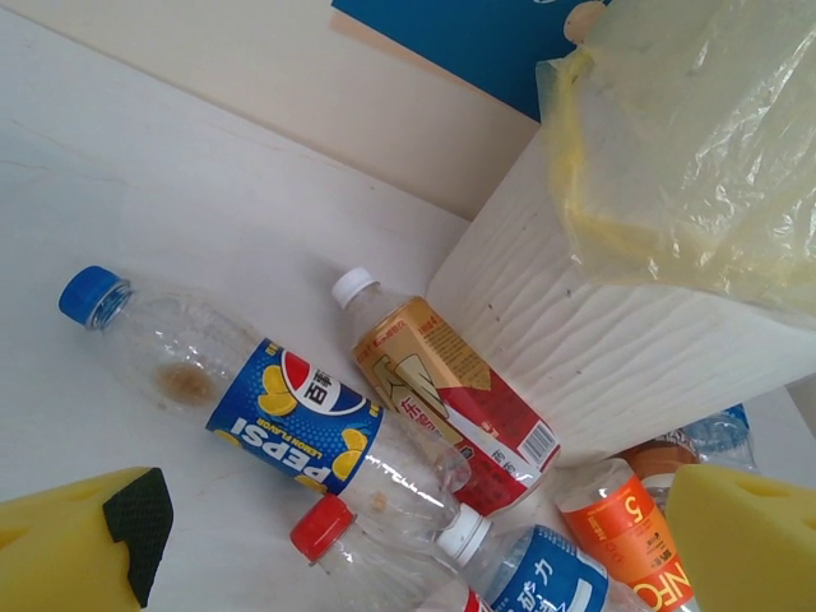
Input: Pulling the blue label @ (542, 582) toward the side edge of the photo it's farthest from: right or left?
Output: left
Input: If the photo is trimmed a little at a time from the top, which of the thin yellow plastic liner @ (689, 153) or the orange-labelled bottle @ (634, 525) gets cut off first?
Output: the thin yellow plastic liner
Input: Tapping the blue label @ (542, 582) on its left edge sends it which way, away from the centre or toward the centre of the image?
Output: away from the centre
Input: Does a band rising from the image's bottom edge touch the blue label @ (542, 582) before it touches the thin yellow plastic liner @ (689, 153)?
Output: yes
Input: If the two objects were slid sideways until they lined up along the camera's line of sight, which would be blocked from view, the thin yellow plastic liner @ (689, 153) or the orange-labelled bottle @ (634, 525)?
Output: the orange-labelled bottle
